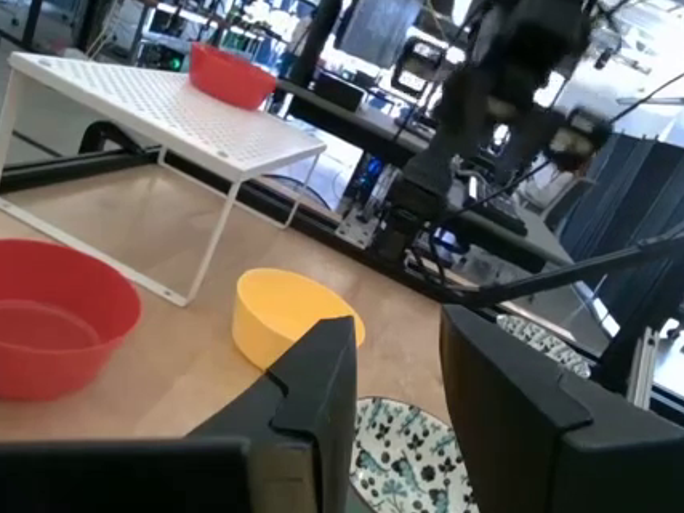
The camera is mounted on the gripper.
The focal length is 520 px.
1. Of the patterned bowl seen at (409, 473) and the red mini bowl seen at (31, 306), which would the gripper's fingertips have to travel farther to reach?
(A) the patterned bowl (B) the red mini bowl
(B) the red mini bowl
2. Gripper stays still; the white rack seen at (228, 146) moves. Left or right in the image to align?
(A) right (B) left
(A) right
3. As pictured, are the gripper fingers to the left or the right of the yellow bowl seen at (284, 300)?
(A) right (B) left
(A) right
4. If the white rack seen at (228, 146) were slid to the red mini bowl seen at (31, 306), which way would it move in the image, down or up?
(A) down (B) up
(A) down
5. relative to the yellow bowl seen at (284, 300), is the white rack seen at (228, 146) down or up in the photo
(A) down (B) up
(B) up
